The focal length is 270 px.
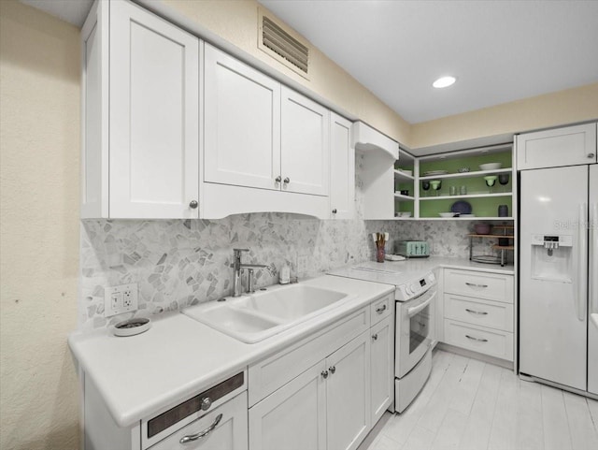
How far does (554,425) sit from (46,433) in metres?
2.89

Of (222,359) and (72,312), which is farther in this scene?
(72,312)

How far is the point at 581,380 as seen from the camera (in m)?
2.15

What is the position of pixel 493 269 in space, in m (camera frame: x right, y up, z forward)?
(1.84, -0.42, 2.59)

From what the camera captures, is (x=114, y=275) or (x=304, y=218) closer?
(x=114, y=275)

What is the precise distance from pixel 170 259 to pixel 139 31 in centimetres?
98

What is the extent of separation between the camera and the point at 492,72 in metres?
2.00

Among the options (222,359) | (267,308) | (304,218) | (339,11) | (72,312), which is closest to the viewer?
(222,359)

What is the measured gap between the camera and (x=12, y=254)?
1.02m

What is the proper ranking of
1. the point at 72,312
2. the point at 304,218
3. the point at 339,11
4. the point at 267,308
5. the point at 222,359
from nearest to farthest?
1. the point at 222,359
2. the point at 72,312
3. the point at 339,11
4. the point at 267,308
5. the point at 304,218

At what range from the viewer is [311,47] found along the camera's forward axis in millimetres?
1699

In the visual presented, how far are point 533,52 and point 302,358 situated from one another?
2.32m

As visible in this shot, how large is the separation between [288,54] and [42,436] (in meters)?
2.07

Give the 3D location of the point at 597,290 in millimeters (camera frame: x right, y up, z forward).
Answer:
(2262, -496, 2074)

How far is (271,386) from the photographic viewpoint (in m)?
1.05

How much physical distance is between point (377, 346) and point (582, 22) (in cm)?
216

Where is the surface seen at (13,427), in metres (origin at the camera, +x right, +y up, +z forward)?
(-1.06, -0.75, 1.02)

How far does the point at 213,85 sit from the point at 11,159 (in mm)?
811

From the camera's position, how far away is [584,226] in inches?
83.0

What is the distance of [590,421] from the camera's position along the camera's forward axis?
6.18ft

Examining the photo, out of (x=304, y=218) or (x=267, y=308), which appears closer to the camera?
(x=267, y=308)

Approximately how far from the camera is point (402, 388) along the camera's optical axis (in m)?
1.94

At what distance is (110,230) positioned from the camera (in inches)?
48.1
